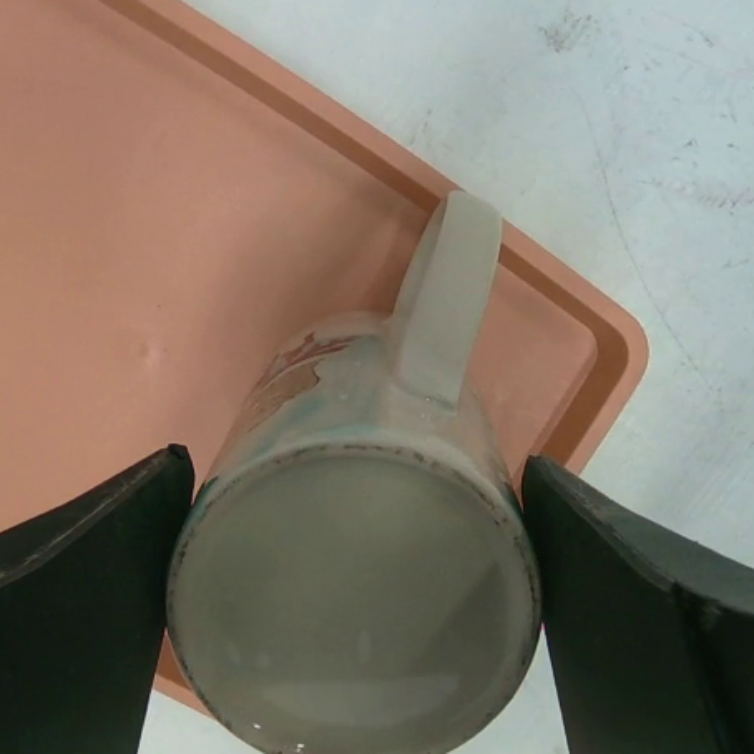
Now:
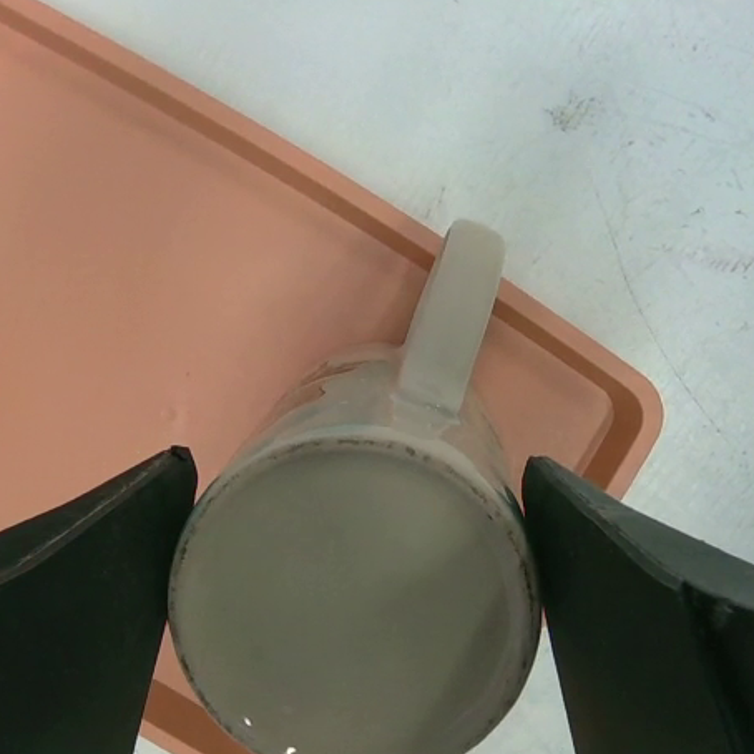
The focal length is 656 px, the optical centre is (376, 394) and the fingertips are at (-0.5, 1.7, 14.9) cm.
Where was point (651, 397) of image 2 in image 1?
[637, 338]
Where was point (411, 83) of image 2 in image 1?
out of view
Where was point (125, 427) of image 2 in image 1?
[94, 364]
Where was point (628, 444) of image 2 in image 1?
[612, 384]
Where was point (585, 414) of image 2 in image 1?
[569, 351]
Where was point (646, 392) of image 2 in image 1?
[633, 332]
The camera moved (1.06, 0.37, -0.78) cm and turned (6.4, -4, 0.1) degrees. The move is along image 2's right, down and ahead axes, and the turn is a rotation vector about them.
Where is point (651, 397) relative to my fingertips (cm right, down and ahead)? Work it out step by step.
In image 1: (637, 338)
Lens distortion: small
Corrected for the turn = (637, 338) rotated by (-6.4, 4, -0.1) degrees = (691, 410)
Shift in x = 691 - 651 = 40 px
Pixels from centre = 691 - 376 = 315 px
Depth = (focal length * move right - pixels from centre * move ahead) / shift = (656 * 1.06 - 315 * (-0.78)) / 40 = (695.36 - (-245.7)) / 40 = 941.06 / 40 = 23.5 cm
Right of the camera = (x - centre x) * depth / focal length = (651 - 376) * 23.5 / 656 = 9.9 cm
Down from the camera = (y - centre y) * depth / focal length = (397 - 394) * 23.5 / 656 = 0.1 cm
Offset = (right, down, depth) - fingertips = (9.9, 0.1, 23.5) - (-0.5, 1.7, 14.9) = (10.4, -1.6, 8.6) cm
If I closed now, would that point be between the fingertips? no
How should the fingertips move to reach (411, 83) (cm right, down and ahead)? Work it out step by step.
In image 1: out of view, so can't triangulate
Estimated depth ~ 26.6 cm
Right of the camera = (x - centre x) * depth / focal length = (411 - 376) * 26.6 / 656 = 1.4 cm
Down from the camera = (y - centre y) * depth / focal length = (83 - 394) * 26.6 / 656 = -12.6 cm
Offset = (right, down, depth) - fingertips = (1.4, -12.6, 26.6) - (-0.5, 1.7, 14.9) = (1.9, -14.3, 11.7) cm
If I closed now, would that point be between the fingertips? no
